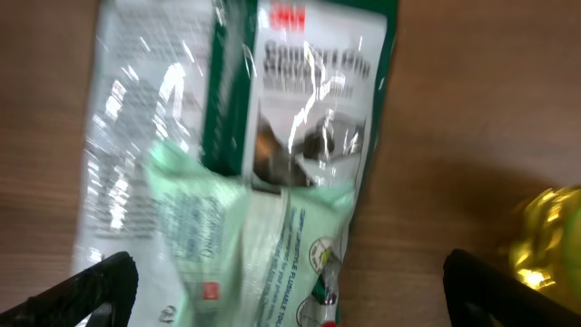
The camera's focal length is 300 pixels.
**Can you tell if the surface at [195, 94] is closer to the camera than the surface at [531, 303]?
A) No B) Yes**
A

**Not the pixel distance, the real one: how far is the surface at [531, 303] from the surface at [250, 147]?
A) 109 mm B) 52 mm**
A

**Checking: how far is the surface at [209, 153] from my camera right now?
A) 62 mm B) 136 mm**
B

